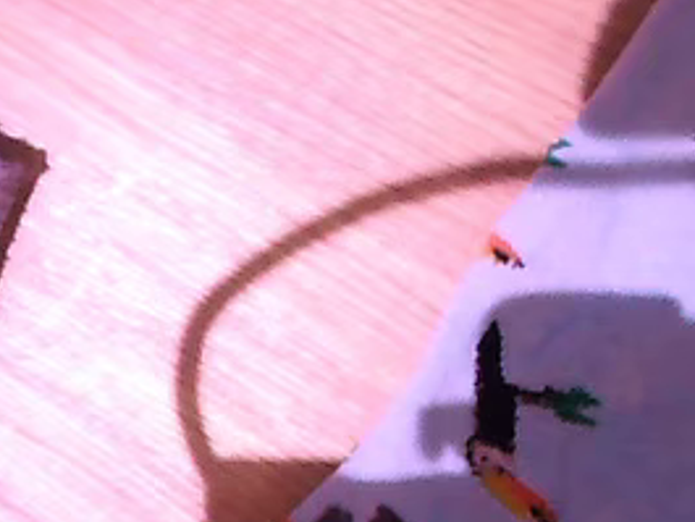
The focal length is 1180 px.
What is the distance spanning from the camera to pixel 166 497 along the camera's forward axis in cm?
20.2

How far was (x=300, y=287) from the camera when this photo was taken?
0.652ft

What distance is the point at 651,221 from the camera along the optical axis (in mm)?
185

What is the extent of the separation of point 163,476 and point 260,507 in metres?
0.017

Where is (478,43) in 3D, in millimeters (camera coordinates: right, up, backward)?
(21, 35, -195)

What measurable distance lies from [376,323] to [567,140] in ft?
0.142

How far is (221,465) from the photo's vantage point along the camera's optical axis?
0.658 feet

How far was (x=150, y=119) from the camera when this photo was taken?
0.200m

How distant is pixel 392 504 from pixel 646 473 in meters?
0.041

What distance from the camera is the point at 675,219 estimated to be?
0.184 metres

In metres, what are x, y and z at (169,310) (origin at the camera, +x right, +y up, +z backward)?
(-0.030, -0.008, -0.201)

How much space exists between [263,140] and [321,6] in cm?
2.4

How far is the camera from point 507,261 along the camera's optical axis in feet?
0.618

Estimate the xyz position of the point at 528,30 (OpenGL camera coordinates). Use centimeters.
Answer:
(2.9, 3.7, -19.4)

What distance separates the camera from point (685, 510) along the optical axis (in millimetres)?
183

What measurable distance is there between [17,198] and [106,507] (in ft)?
0.181

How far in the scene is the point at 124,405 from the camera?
20.2 cm

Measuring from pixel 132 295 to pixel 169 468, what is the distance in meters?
0.030
